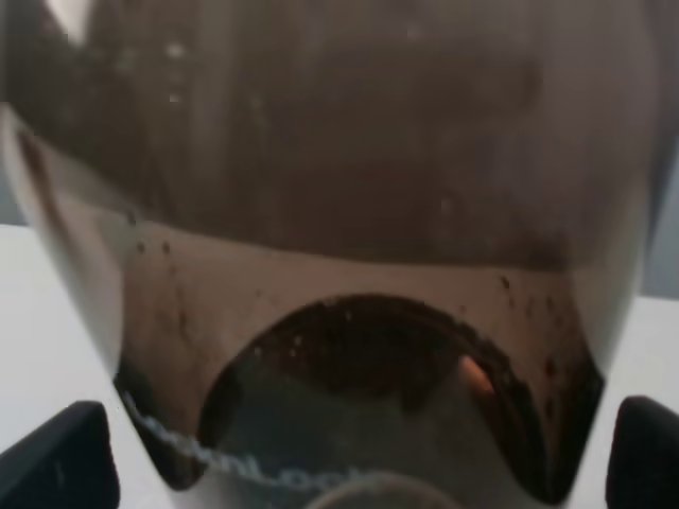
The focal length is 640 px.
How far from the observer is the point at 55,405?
0.792 ft

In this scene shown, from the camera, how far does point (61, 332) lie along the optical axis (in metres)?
0.269

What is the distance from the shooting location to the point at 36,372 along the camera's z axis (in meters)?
0.254

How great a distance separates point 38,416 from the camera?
0.239 metres

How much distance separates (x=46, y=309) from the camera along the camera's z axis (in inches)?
11.02

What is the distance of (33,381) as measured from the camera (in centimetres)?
25.2
